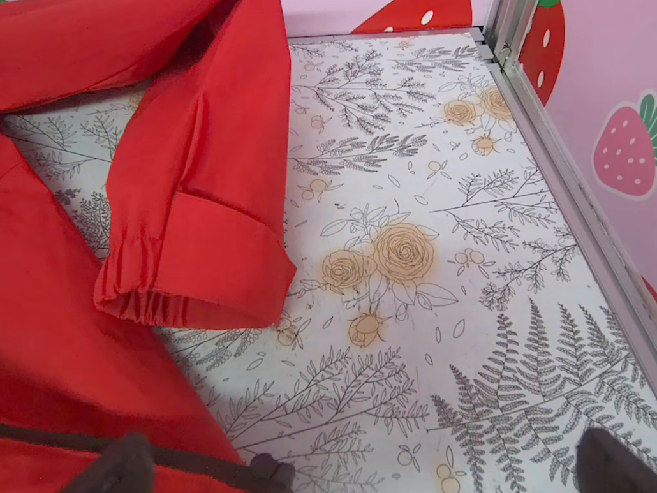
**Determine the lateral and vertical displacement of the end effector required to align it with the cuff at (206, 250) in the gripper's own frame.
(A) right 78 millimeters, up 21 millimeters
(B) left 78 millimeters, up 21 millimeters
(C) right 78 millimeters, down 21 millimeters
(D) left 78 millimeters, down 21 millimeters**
(D) left 78 millimeters, down 21 millimeters

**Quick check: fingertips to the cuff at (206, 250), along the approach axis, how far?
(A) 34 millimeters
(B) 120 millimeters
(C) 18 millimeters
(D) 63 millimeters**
(B) 120 millimeters

